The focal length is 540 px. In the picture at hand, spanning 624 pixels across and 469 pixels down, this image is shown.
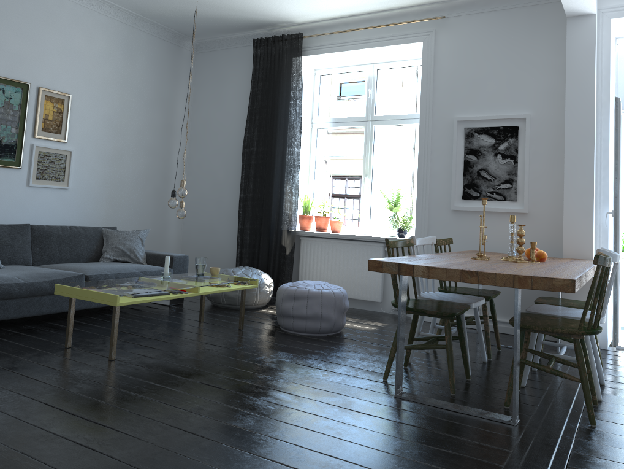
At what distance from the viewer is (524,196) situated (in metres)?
4.79

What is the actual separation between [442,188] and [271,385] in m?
2.90

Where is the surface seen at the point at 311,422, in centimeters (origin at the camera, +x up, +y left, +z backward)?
(-84, 0, -257)

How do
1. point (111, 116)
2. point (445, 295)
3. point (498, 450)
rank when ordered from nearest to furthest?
1. point (498, 450)
2. point (445, 295)
3. point (111, 116)

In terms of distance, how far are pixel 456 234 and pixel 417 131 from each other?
1.34 meters

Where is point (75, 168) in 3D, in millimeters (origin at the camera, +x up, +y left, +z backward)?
(681, 2444, -5545)

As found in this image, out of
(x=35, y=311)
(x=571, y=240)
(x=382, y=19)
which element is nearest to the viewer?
(x=35, y=311)

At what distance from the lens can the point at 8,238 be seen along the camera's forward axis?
4.62m

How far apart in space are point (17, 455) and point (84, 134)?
164 inches

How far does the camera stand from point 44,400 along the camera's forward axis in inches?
104

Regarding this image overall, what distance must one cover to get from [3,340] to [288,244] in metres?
2.92

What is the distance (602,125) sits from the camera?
4474 millimetres

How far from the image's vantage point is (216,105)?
6.68m

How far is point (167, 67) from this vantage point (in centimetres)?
648

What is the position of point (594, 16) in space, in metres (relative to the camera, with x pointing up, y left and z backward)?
(1.81, -2.37, -4.32)

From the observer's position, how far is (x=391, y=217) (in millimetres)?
5582

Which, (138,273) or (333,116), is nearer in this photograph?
(138,273)

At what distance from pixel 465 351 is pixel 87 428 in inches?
83.7

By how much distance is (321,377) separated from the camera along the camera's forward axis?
130 inches

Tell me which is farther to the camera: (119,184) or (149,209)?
(149,209)

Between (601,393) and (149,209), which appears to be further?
(149,209)

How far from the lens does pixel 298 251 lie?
6183 mm

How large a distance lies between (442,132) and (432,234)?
1.00 meters
